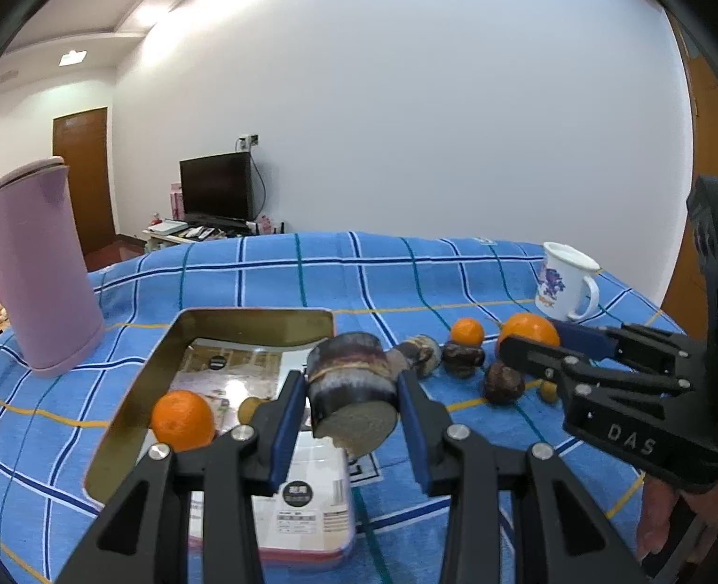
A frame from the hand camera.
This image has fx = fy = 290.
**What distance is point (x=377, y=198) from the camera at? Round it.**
approximately 140 cm

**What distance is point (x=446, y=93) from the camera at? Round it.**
approximately 104 cm

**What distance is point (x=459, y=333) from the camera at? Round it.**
approximately 27 cm

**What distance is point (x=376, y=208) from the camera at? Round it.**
approximately 142 cm

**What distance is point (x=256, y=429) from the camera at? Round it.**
approximately 8 cm

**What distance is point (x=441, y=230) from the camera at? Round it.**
approximately 132 cm

